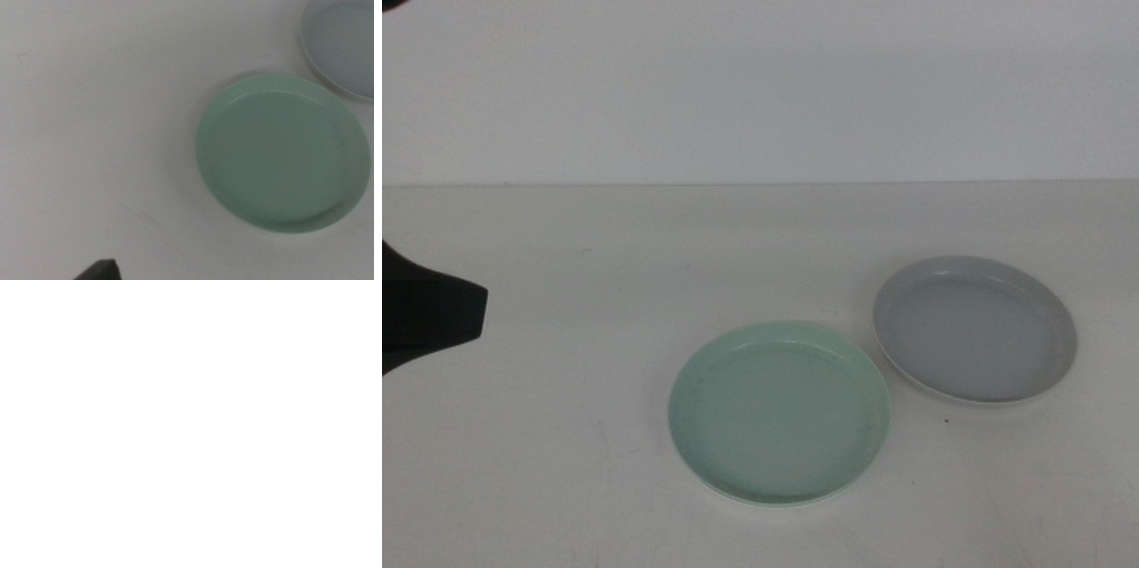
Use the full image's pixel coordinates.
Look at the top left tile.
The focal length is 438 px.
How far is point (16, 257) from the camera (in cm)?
40.1
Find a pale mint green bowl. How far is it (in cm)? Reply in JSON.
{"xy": [282, 151], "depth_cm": 46.4}
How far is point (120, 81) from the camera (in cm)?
50.5
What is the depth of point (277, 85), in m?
0.496
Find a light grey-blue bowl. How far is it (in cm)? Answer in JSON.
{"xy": [371, 46], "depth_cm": 58.5}
